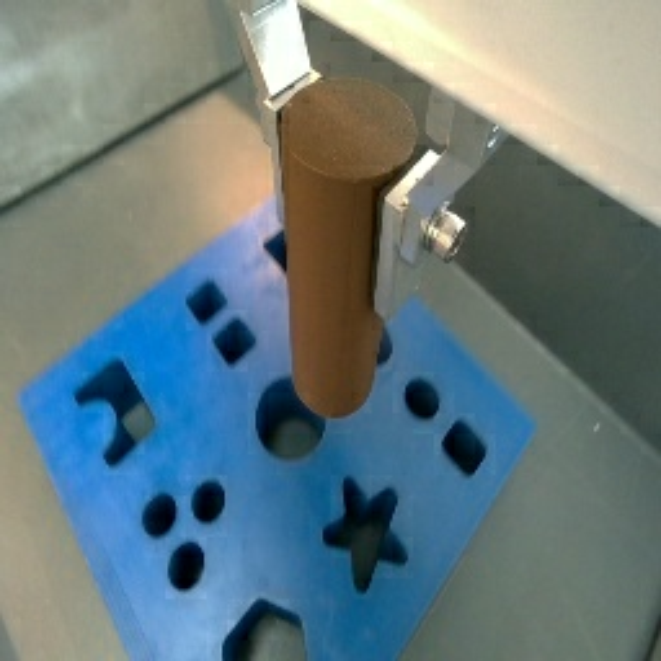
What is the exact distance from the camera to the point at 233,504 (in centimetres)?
22.3

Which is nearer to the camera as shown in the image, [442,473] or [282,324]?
[442,473]

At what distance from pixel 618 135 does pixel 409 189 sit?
0.047 m

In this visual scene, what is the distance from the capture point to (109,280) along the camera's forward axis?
0.350 metres

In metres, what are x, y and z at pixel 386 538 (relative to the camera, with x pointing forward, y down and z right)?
(0.230, 0.090, 0.036)

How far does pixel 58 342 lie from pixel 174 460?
0.163 metres

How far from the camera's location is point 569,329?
317 mm

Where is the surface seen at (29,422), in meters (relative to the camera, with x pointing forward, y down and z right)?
(0.238, 0.041, -0.175)

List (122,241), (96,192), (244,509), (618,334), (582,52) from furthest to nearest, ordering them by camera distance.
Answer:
1. (96,192)
2. (122,241)
3. (618,334)
4. (244,509)
5. (582,52)

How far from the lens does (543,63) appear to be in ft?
0.232

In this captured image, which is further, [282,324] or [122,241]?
[122,241]

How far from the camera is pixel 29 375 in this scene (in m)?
0.308

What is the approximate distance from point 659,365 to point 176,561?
0.329 metres

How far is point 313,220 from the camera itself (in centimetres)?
11.6

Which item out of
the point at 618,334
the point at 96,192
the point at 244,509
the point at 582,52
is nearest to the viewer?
the point at 582,52

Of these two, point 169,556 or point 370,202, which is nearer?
point 370,202

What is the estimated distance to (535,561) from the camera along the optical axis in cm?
26.5

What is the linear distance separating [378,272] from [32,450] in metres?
0.286

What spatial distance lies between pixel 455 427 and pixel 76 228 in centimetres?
35.7

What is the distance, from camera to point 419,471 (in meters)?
0.236

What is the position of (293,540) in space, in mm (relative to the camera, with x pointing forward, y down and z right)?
(217, 85, -16)

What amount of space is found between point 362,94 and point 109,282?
0.300m

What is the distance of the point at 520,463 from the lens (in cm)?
29.4
